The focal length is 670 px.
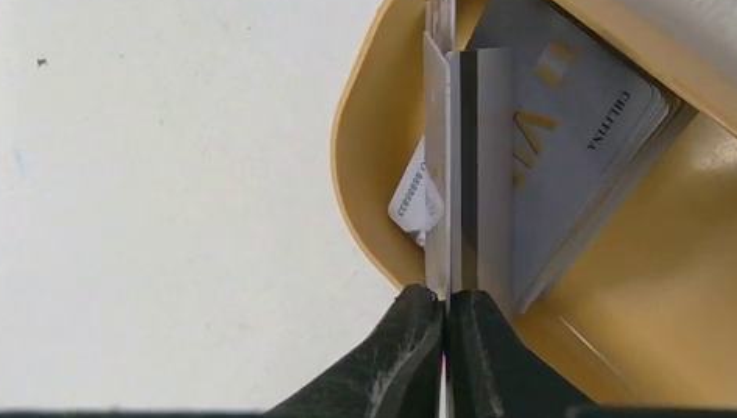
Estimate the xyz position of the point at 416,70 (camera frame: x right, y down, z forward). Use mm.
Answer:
(16, -43, 210)

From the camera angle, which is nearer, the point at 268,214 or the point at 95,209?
the point at 268,214

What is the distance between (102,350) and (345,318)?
240mm

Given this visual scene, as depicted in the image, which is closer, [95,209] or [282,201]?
[282,201]

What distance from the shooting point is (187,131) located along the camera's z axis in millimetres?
349

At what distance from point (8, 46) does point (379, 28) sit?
1.189ft

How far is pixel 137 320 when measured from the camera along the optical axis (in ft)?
1.386

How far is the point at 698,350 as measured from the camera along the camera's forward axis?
0.187m

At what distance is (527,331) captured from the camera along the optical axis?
21.1 cm

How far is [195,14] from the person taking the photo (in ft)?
1.071

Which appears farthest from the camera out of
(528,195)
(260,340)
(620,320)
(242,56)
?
(260,340)

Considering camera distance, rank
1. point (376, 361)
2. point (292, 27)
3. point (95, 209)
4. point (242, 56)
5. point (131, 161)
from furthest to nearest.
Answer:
point (95, 209), point (131, 161), point (242, 56), point (292, 27), point (376, 361)

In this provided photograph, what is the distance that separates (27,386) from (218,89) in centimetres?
37.1

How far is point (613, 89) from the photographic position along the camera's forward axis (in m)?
0.158

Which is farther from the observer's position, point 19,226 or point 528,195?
point 19,226

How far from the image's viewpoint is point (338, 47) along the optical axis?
268mm

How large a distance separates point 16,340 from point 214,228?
30.8 centimetres

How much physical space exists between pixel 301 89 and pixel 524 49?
0.134 metres

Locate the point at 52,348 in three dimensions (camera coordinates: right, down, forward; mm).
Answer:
(-228, 102, 520)

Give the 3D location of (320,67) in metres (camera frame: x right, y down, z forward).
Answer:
(-0.018, -0.057, 0.277)

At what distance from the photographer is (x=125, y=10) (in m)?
0.367

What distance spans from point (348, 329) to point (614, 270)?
132mm

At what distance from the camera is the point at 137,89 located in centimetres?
37.3
